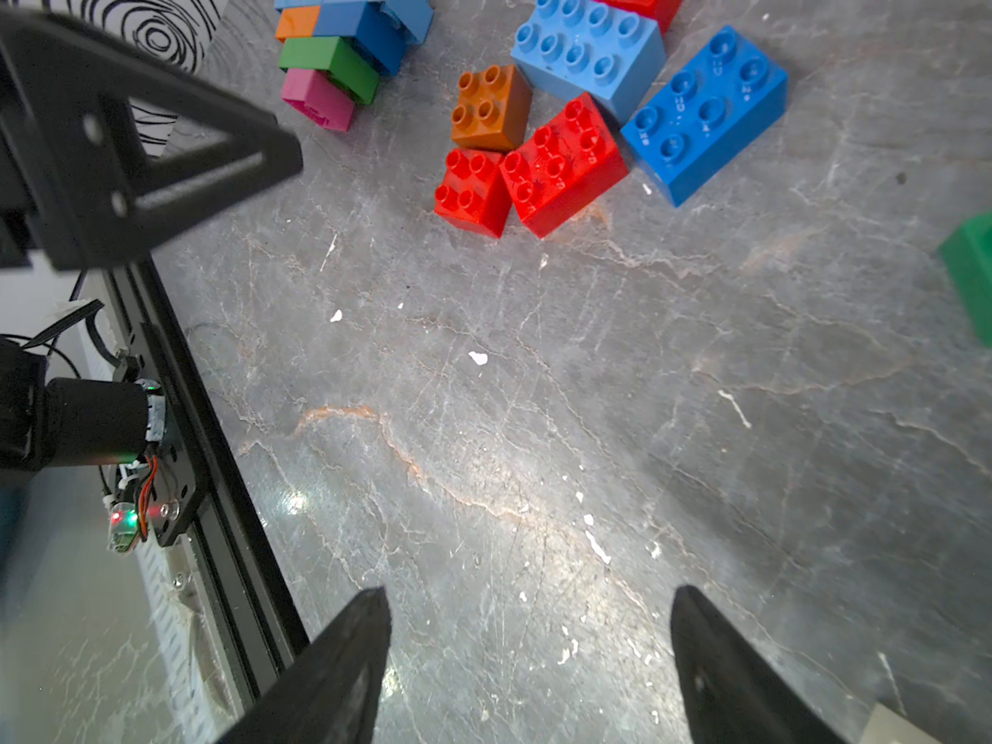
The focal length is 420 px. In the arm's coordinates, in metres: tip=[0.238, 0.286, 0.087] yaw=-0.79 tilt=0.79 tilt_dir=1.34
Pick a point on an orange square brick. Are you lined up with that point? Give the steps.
Orange square brick: pixel (491, 112)
Where the gripper would land if lowered vertically: (624, 544)
Offset right in the picture: about -0.048 m
Offset up in the picture: about 0.177 m
Picture right, in the arm's axes = (cos(yaw), sin(yaw)) = (cos(-0.79), sin(-0.79)) = (0.704, -0.710)
Picture up, in the arm's axes = (-sin(yaw), cos(yaw)) = (0.710, 0.704)
Move = offset right * picture right + offset up * picture up = -0.048 * (0.704, -0.710) + 0.177 * (0.710, 0.704) = (0.092, 0.159) m
Target = tip + move = (0.238, 0.286) + (0.092, 0.159) = (0.330, 0.445) m
Distance to move = sqrt(0.092^2 + 0.159^2) = 0.184 m
Lined up (within 0.02 m)? 0.184 >= 0.02, so no
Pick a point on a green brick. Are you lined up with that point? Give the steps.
Green brick: pixel (317, 53)
Where the gripper would land if lowered vertically: (624, 544)
Offset right in the picture: about -0.172 m
Offset up in the picture: about 0.259 m
Picture right, in the arm's axes = (cos(yaw), sin(yaw)) = (cos(-0.79), sin(-0.79)) = (0.704, -0.710)
Picture up, in the arm's axes = (-sin(yaw), cos(yaw)) = (0.710, 0.704)
Move = offset right * picture right + offset up * picture up = -0.172 * (0.704, -0.710) + 0.259 * (0.710, 0.704) = (0.063, 0.304) m
Target = tip + move = (0.238, 0.286) + (0.063, 0.304) = (0.301, 0.590) m
Distance to move = sqrt(0.063^2 + 0.304^2) = 0.310 m
Lined up (within 0.02 m)? 0.310 >= 0.02, so no
